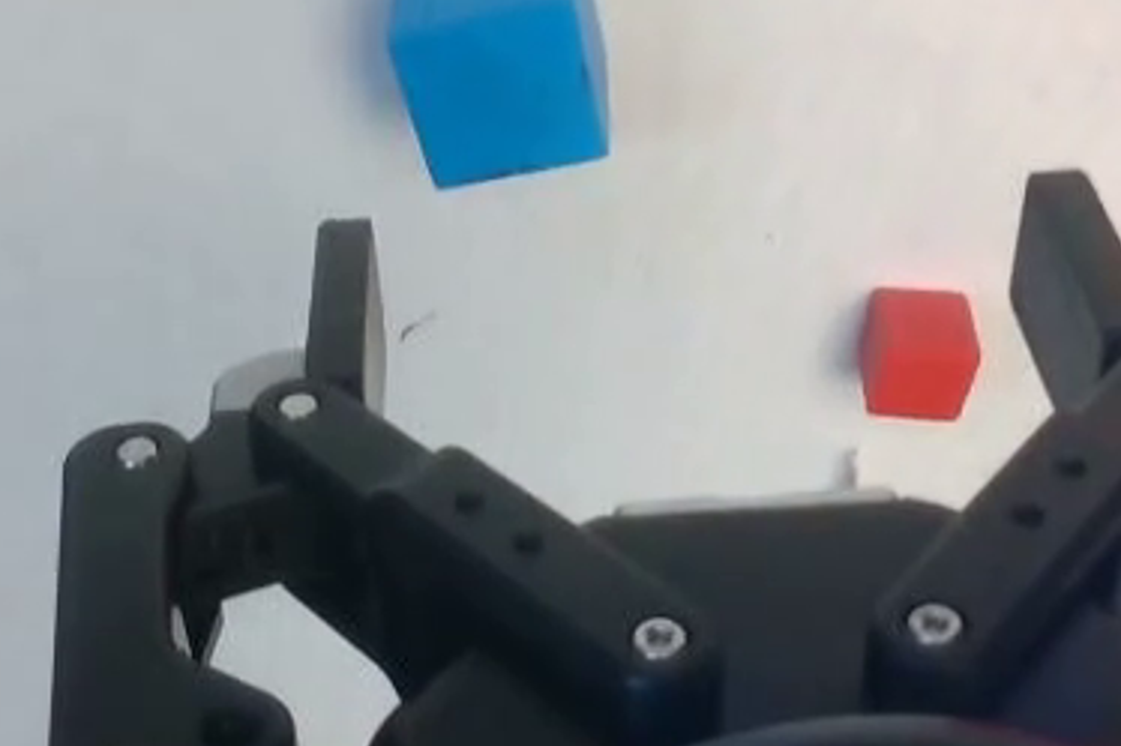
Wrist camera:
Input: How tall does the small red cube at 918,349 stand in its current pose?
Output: It's 0.032 m tall.
